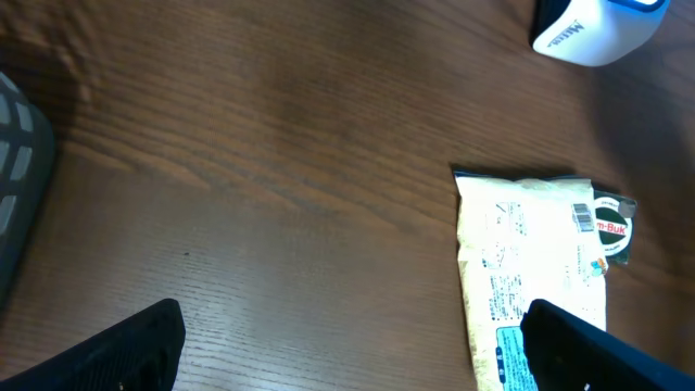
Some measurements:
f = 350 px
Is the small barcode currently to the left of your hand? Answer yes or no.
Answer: no
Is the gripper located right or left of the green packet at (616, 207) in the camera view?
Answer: left
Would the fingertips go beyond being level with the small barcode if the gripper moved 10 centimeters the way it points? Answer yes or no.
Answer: no
